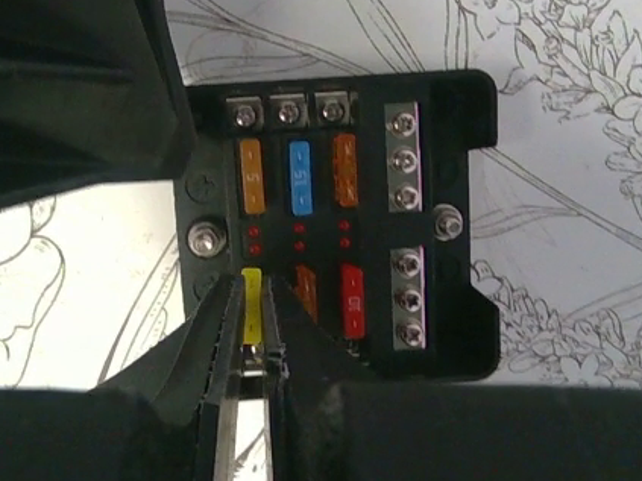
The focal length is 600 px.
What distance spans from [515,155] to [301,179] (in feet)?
0.26

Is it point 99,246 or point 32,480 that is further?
point 99,246

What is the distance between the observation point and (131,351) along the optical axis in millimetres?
190

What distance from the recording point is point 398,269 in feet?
0.55

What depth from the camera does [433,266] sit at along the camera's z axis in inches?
6.63

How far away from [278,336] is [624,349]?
15.8cm

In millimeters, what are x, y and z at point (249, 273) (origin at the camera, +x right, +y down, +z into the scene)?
(-18, 8, 152)

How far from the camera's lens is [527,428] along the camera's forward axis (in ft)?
0.12

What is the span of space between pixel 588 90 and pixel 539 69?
0.058 feet

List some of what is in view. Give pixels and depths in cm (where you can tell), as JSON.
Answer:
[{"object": "yellow fuse", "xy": [252, 302]}, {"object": "fuse box", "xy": [339, 222], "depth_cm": 16.4}]

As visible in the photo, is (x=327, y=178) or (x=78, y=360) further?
(x=78, y=360)

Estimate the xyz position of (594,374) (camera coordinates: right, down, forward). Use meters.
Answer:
(0.092, 0.045, 0.214)

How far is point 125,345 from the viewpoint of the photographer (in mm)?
189

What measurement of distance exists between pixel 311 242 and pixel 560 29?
0.11 meters

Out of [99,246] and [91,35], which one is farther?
[99,246]

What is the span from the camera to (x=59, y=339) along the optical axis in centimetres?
18.6

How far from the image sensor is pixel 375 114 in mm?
161

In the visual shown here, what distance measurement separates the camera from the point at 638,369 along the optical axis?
21.6 cm
